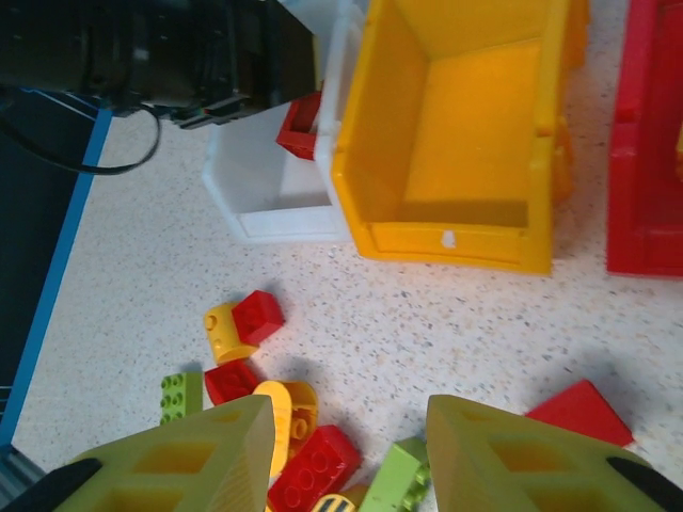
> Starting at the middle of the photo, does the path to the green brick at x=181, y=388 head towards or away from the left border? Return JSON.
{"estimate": "towards"}
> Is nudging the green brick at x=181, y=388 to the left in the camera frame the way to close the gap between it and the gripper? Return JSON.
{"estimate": "no"}
